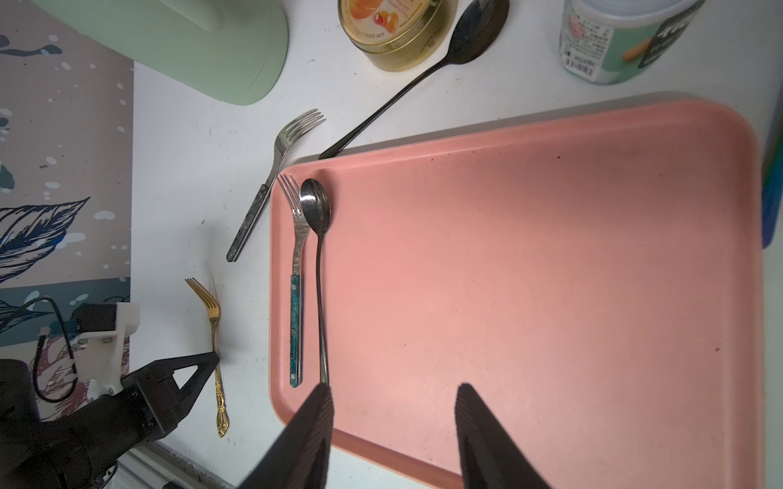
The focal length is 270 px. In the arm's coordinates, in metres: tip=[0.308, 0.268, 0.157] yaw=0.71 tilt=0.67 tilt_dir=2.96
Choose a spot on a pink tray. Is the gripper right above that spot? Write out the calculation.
Pink tray: at (551, 275)
Where the gripper would land: (473, 317)
Offset right in the image ≈ 0.056 m
Offset up in the image ≈ 0.034 m
Image right, in the arm's axes = (cos(yaw), sin(yaw)) = (cos(0.71), sin(0.71)) = (0.758, 0.652)
Image up, in the arm's axes = (-sin(yaw), cos(yaw)) = (-0.652, 0.758)
Move = offset right * image right + offset up * image up = 0.056 * (0.758, 0.652) + 0.034 * (-0.652, 0.758) = (0.020, 0.062) m
Target = tip + move = (0.308, 0.268) + (0.020, 0.062) = (0.328, 0.330) m
Length of the move = sqrt(0.020^2 + 0.062^2) = 0.065 m
Lined up (within 0.02 m)? 0.065 >= 0.02, so no
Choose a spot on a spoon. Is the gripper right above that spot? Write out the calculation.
Spoon: at (315, 207)
Where the gripper would land: (473, 317)
Offset right in the image ≈ -0.155 m
Offset up in the image ≈ 0.091 m
Image right, in the arm's axes = (cos(yaw), sin(yaw)) = (cos(0.71), sin(0.71)) = (0.758, 0.652)
Image up, in the arm's axes = (-sin(yaw), cos(yaw)) = (-0.652, 0.758)
Move = offset right * image right + offset up * image up = -0.155 * (0.758, 0.652) + 0.091 * (-0.652, 0.758) = (-0.177, -0.032) m
Target = tip + move = (0.308, 0.268) + (-0.177, -0.032) = (0.131, 0.236) m
Length of the move = sqrt((-0.177)^2 + (-0.032)^2) = 0.180 m
Lined up (within 0.02 m)? 0.180 >= 0.02, so no
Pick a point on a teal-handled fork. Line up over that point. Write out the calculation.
Teal-handled fork: at (296, 304)
Where the gripper would land: (473, 317)
Offset right in the image ≈ -0.186 m
Offset up in the image ≈ -0.005 m (measured in the arm's xy plane; from this camera angle, the point appears above the landing spot)
Image right, in the arm's axes = (cos(yaw), sin(yaw)) = (cos(0.71), sin(0.71)) = (0.758, 0.652)
Image up, in the arm's axes = (-sin(yaw), cos(yaw)) = (-0.652, 0.758)
Move = offset right * image right + offset up * image up = -0.186 * (0.758, 0.652) + (-0.005) * (-0.652, 0.758) = (-0.138, -0.125) m
Target = tip + move = (0.308, 0.268) + (-0.138, -0.125) = (0.170, 0.143) m
Length of the move = sqrt((-0.138)^2 + (-0.125)^2) = 0.186 m
Already lined up (within 0.02 m)? 0.186 >= 0.02, so no
